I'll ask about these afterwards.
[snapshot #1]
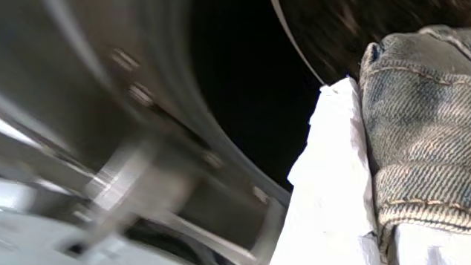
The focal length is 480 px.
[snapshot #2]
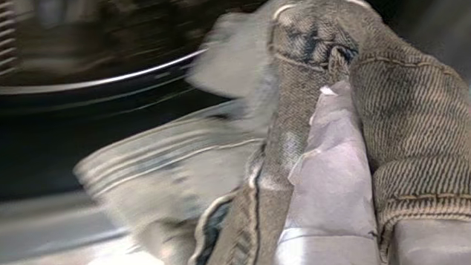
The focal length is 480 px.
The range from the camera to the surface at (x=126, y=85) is 43.2 cm.
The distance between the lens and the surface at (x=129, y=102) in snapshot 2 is 43.0 cm.
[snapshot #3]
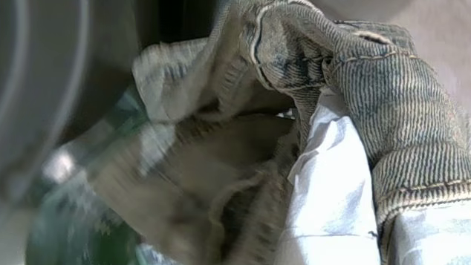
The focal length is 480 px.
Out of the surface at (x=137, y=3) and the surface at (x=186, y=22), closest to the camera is the surface at (x=137, y=3).
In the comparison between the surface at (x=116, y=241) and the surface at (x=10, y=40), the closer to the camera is the surface at (x=10, y=40).
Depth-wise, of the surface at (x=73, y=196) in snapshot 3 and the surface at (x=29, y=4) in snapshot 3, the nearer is the surface at (x=29, y=4) in snapshot 3.
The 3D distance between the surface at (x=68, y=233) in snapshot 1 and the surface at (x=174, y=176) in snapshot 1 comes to 7.3 cm.
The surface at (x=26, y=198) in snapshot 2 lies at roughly 41.4 cm from the camera.
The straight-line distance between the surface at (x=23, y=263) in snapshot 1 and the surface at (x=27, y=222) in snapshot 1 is 3.7 cm.
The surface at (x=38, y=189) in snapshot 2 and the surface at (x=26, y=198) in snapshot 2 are 1.2 cm apart.
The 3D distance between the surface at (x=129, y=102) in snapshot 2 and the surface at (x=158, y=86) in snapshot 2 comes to 2.7 cm.
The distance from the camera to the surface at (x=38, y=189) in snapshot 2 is 41.3 cm.
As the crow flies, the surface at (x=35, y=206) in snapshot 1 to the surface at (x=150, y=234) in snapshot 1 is 7.2 cm.
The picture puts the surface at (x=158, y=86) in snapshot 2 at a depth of 42.5 cm.
